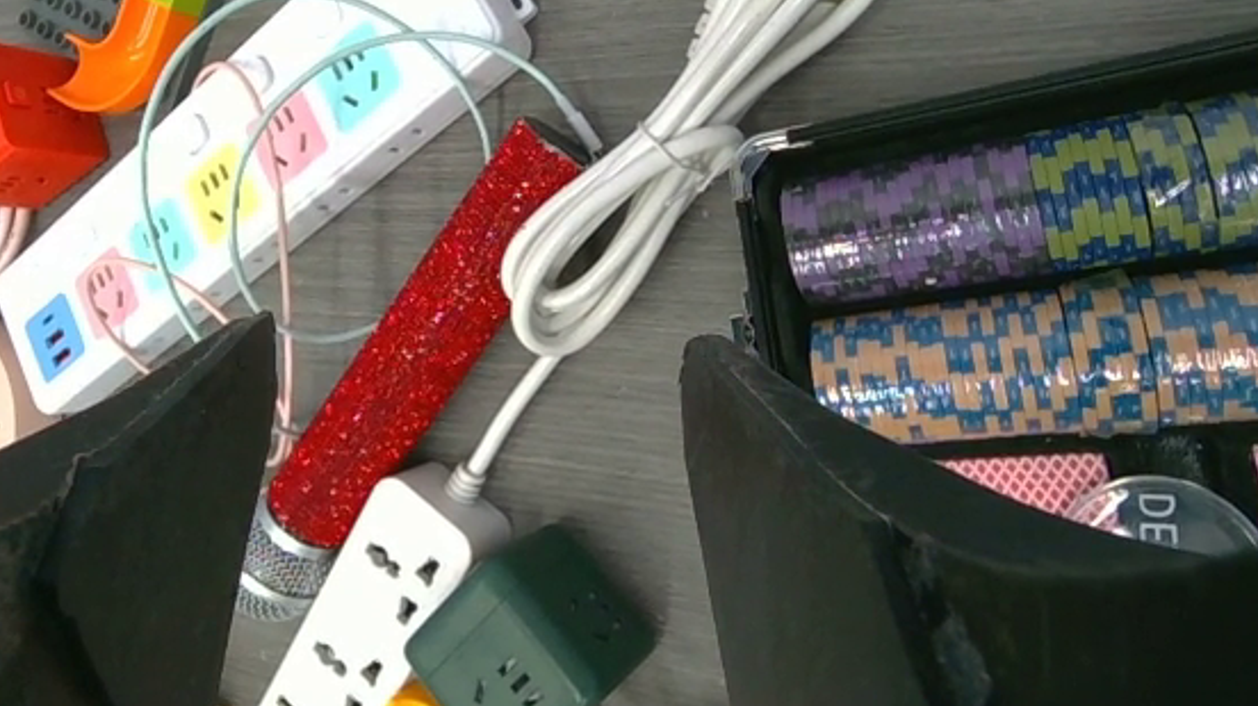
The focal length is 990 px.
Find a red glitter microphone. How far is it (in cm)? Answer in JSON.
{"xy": [445, 315], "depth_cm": 36.0}
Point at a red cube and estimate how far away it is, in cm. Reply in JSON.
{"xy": [10, 144], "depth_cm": 45.2}
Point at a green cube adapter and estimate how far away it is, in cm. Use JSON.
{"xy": [534, 638], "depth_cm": 31.5}
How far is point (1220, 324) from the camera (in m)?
0.240
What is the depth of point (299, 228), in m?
0.417
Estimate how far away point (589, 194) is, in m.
0.321
